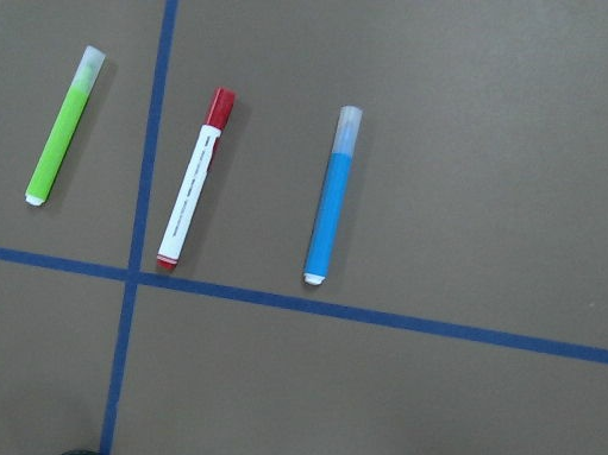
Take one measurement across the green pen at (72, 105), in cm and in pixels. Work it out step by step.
True size ≈ 12.8 cm
Edges: (32, 205), (96, 49)
Size in pixels = √((96 - 32)² + (205 - 49)²) = 169 px
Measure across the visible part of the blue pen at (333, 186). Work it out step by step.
True size ≈ 12.8 cm
Edges: (312, 284), (352, 106)
Size in pixels = √((352 - 312)² + (284 - 106)²) = 182 px
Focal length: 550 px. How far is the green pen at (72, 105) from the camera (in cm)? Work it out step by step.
Distance = focal length × true size / size in pixels = 550 × 12.8 / 169 = 41.7 cm
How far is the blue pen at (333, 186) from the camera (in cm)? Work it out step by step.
Distance = focal length × true size / size in pixels = 550 × 12.8 / 182 = 38.7 cm
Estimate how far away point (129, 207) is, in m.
0.417
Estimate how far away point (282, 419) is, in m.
0.400
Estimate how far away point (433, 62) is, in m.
0.380
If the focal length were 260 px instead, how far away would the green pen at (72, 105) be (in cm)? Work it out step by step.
Distance = focal length × true size / size in pixels = 260 × 12.8 / 169 = 19.7 cm
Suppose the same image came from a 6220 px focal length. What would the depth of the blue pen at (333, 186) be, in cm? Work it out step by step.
Distance = focal length × true size / size in pixels = 6220 × 12.8 / 182 = 437.5 cm
